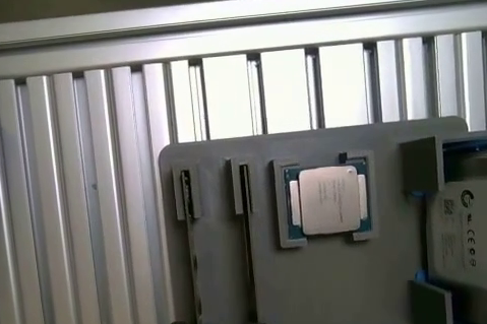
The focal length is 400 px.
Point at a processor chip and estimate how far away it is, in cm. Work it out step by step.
Position in the image: (329, 189)
Endpoints: (328, 166), (335, 232)
Size in pixels = √((335 − 328)² + (232 − 166)²) = 66 px
Real size ≈ 4.2 cm
Depth = focal length × real size / size in pixels = 400 × 4.2 / 66 = 25.5 cm
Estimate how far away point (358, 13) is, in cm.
27.6
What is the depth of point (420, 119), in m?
0.268
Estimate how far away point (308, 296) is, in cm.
27.3
